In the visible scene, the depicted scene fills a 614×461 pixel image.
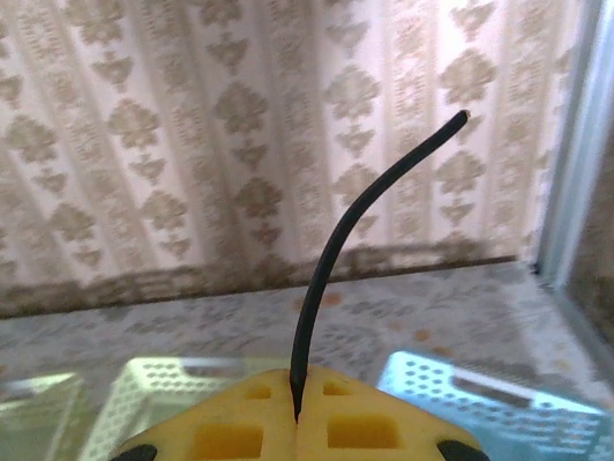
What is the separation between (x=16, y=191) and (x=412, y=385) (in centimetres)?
58.5

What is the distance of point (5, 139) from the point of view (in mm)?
571

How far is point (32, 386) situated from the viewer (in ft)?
1.730

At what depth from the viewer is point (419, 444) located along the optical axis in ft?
0.209

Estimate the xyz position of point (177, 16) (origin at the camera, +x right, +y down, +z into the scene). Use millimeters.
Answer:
(-147, -242, 497)

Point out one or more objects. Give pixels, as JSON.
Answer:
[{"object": "black cable", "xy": [309, 303]}]

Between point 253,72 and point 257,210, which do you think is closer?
point 253,72

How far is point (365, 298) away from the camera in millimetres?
677

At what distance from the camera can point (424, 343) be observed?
601mm

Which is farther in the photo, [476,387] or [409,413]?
[476,387]

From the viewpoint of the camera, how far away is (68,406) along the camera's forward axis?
0.508 metres

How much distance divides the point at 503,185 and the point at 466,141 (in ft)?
0.311

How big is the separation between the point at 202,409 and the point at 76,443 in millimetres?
555

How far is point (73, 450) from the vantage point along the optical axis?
0.507 meters

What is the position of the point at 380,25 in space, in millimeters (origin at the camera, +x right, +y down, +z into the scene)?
(84, -235, 515)

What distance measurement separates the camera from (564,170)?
1.987 feet

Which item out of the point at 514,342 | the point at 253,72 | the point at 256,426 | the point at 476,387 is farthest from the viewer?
the point at 514,342

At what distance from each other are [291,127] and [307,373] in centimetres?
52.1
